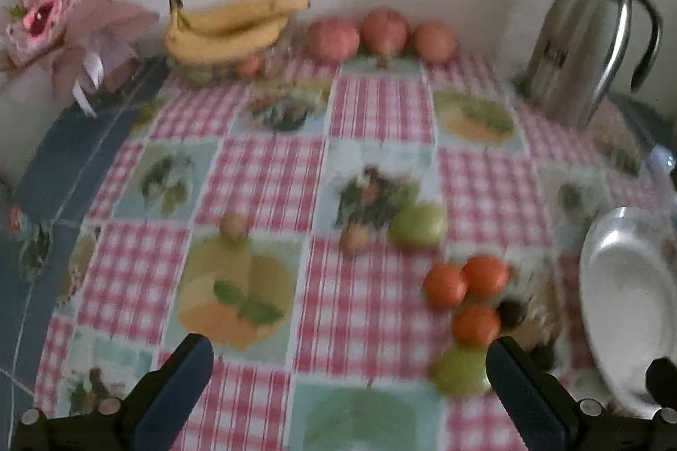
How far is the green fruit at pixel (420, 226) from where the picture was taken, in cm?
Approximately 26.2 cm
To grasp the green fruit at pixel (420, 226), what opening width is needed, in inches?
Approximately 1.9 in
